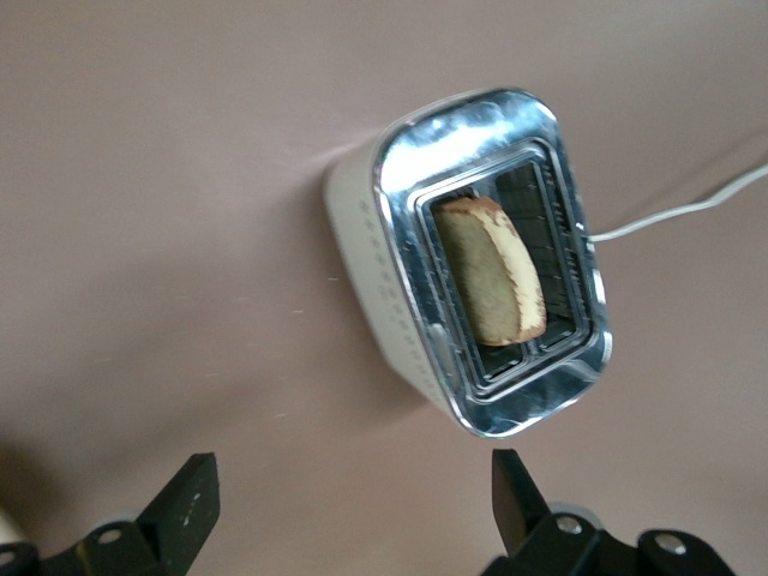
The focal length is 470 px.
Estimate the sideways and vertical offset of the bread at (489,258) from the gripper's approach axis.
The alignment correction needed for the bread at (489,258) in the tool frame is 3.0 inches to the right and 2.5 inches up.

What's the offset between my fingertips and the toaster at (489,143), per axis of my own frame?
Looks like 3.2 inches to the right, 5.5 inches up and 6.5 inches forward.

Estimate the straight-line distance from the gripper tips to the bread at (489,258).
About 6.8 inches.

